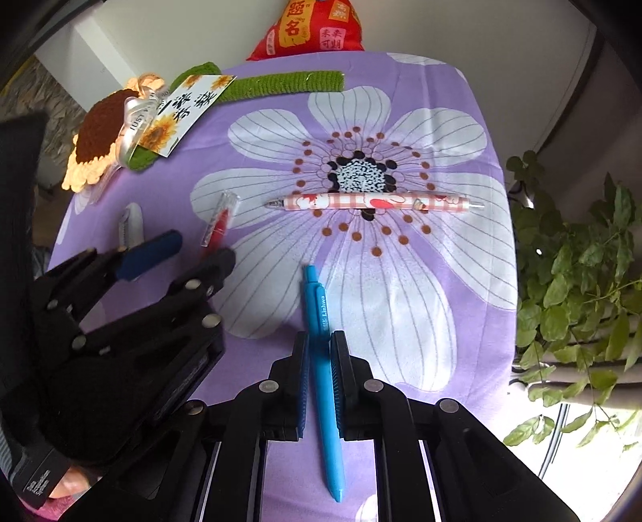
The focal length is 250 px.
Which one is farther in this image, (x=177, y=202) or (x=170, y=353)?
(x=177, y=202)

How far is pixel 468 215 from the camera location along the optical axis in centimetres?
13.7

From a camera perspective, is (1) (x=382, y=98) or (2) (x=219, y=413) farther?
(1) (x=382, y=98)

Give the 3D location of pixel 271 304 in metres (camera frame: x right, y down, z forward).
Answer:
(-0.028, 0.018, 0.143)

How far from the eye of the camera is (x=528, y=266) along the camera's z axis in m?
0.31

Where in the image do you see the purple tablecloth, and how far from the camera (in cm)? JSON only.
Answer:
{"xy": [280, 133], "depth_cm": 18.0}

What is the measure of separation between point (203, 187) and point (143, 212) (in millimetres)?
74

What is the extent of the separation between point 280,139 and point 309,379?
0.18m

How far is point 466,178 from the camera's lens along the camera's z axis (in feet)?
0.47

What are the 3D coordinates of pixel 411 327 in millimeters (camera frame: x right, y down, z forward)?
(51, 29, 126)

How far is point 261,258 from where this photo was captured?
0.500ft

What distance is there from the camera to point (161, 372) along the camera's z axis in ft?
0.22

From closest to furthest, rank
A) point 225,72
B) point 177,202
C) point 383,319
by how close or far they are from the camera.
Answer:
1. point 383,319
2. point 177,202
3. point 225,72

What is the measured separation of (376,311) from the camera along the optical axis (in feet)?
0.43

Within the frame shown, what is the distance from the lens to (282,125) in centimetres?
18.2

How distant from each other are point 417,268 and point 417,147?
94 mm

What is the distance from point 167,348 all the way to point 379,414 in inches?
3.00

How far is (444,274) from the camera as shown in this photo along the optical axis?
13.0 cm
